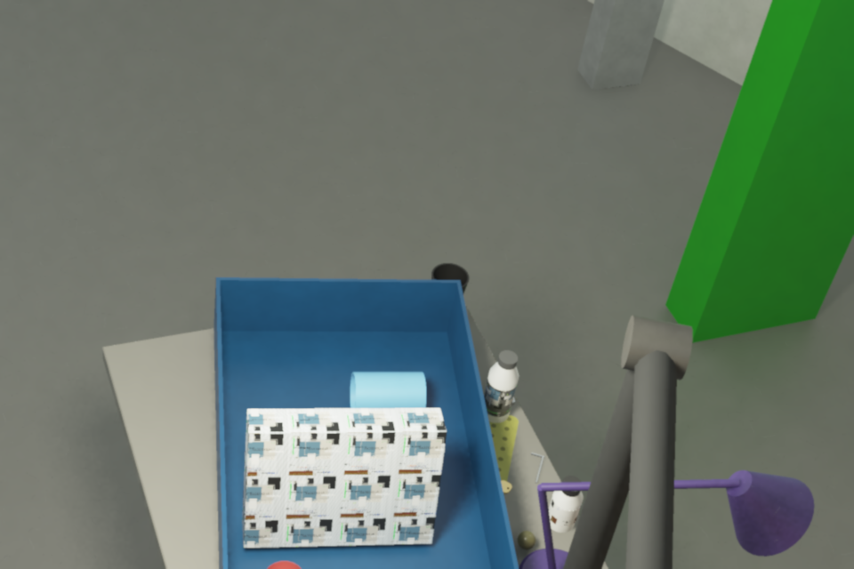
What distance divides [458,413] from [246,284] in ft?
1.311

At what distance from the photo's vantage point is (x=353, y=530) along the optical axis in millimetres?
2026

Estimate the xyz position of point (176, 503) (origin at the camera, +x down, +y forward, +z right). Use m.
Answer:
(0.323, 2.072, -0.369)

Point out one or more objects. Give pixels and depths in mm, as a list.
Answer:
- ball (526, 540): 2078 mm
- box (342, 476): 1974 mm

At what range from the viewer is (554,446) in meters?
3.258

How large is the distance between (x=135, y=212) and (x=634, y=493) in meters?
2.430

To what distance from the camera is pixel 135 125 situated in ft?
12.814

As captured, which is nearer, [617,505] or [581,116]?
[617,505]

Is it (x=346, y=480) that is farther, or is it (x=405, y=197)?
(x=405, y=197)

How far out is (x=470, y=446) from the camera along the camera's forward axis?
2209mm

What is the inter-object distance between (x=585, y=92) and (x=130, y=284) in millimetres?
1604

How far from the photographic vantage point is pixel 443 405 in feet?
7.474

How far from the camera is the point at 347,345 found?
2.347 metres

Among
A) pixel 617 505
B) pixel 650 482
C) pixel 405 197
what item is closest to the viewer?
pixel 650 482

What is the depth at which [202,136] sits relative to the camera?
3.911 meters

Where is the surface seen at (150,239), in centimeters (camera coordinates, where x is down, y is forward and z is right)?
(-11.4, 358.1, -70.3)

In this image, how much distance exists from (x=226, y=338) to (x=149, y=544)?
784 mm

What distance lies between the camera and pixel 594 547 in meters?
1.763
